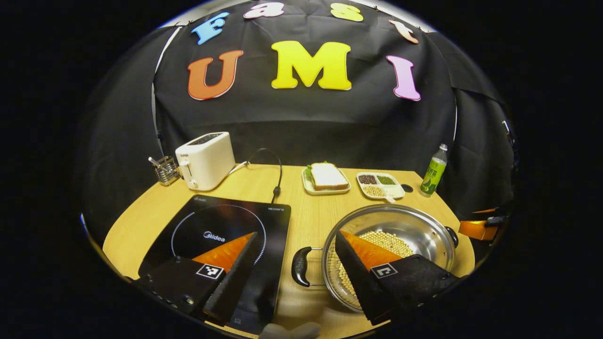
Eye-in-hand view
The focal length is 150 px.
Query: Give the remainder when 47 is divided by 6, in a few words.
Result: The remainder is 5.
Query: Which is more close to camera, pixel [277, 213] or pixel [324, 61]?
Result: pixel [277, 213]
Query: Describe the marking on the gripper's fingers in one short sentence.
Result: Each finger has a black-and-white square marker on it.
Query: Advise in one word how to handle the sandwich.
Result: Gently
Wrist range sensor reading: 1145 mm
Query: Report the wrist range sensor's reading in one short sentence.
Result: The wrist range sensor reads 1145 mm.
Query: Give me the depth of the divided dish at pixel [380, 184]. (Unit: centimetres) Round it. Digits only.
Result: 42
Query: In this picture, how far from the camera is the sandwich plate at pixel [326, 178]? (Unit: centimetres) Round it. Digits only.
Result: 42
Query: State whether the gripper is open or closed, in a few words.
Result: It is open.
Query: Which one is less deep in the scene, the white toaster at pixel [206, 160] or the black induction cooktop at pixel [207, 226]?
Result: black induction cooktop
